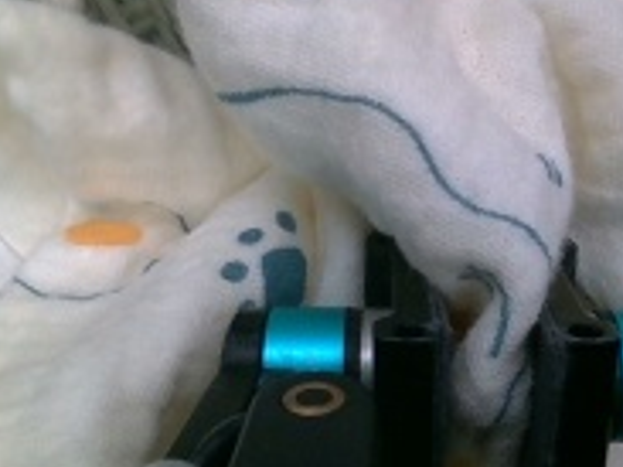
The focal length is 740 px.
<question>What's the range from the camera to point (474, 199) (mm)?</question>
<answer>87 millimetres</answer>
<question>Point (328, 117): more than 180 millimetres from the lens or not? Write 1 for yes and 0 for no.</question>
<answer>0</answer>
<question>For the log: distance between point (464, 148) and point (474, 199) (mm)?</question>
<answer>6 millimetres</answer>
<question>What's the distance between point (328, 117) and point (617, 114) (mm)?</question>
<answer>39 millimetres</answer>
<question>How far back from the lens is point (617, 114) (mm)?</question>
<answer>94 millimetres</answer>
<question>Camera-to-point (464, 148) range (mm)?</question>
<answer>87 millimetres</answer>
